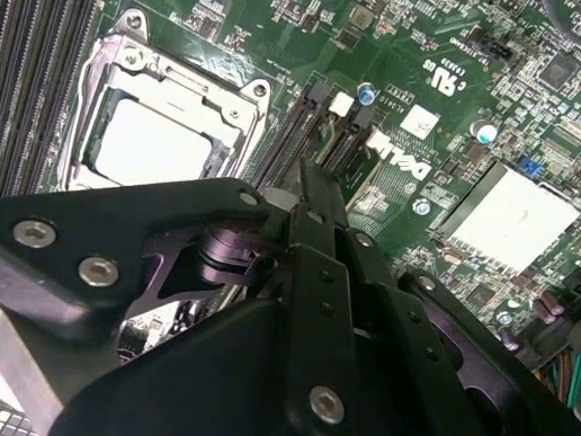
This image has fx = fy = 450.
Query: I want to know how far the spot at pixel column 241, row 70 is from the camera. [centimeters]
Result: Roughly 18.2 centimeters.
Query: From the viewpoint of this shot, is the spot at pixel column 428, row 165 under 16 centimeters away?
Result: Nope.
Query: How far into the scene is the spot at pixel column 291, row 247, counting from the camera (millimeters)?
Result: Roughly 110 millimeters.
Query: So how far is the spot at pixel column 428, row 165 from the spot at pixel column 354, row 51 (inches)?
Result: Roughly 2.4 inches.
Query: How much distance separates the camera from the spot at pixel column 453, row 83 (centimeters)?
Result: Roughly 18.4 centimeters.
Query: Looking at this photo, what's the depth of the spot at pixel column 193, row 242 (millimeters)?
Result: Roughly 110 millimeters.
